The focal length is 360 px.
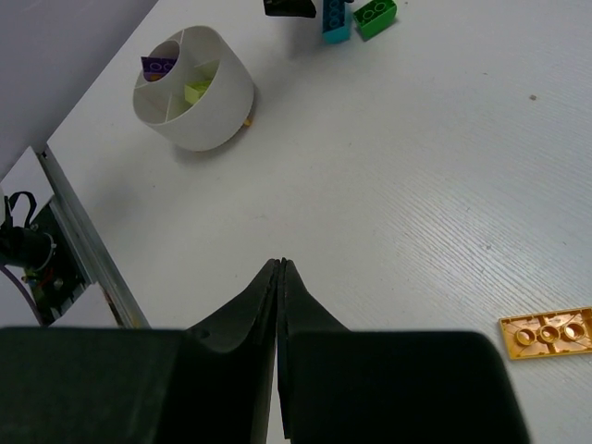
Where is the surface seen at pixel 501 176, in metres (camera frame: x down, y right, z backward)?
(-0.049, 0.196, -0.343)

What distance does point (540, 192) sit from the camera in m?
0.324

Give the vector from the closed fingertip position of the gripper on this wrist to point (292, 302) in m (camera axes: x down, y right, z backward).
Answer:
(0.004, 0.005, 0.051)

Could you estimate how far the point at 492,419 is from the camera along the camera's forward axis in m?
0.029

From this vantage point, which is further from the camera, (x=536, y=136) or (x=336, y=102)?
(x=336, y=102)

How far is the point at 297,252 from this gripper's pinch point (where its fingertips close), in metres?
0.264

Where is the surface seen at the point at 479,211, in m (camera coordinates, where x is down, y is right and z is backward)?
(-0.015, 0.174, -0.342)

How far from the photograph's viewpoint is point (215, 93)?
42.8 cm

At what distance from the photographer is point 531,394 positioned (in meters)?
0.283

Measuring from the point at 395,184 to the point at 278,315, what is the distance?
32.2cm

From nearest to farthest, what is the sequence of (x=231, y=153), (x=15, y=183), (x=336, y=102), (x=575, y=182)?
1. (x=575, y=182)
2. (x=336, y=102)
3. (x=231, y=153)
4. (x=15, y=183)

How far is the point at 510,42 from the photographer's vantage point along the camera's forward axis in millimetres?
378

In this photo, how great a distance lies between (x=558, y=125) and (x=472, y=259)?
0.150 meters

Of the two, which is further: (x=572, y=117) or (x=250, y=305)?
(x=572, y=117)

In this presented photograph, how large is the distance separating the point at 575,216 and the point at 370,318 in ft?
0.655

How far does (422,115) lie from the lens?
39.7 centimetres

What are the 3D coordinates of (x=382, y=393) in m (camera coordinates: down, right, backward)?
(0.014, 0.007, -0.030)

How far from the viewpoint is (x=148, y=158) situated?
0.583m

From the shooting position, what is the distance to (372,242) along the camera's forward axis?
0.378 metres

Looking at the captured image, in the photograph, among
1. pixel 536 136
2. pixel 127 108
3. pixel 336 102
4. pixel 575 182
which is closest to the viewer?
pixel 575 182

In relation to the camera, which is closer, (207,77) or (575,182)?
(575,182)

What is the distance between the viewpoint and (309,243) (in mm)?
410

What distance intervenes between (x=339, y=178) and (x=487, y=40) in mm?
218

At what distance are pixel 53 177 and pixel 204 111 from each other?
455 millimetres

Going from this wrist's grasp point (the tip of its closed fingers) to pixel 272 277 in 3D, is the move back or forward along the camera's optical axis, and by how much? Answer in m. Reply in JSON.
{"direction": "back", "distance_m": 0.025}

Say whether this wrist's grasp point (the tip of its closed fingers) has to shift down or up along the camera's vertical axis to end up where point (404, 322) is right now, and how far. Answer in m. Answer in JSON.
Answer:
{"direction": "down", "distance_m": 0.073}

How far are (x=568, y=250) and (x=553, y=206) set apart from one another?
4.0 centimetres
